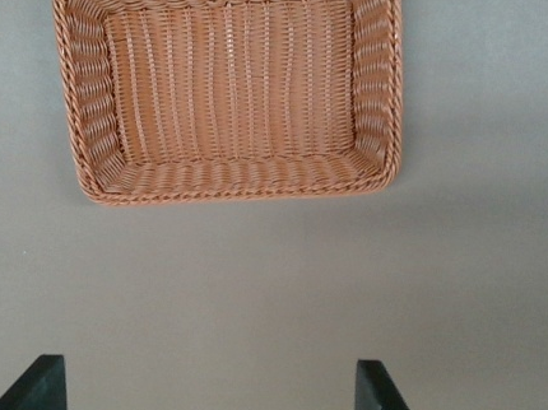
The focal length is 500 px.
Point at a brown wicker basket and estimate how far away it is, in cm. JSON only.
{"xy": [228, 77], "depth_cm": 55.7}
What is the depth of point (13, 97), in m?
0.572
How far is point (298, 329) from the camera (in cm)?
63.5
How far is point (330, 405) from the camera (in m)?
0.660
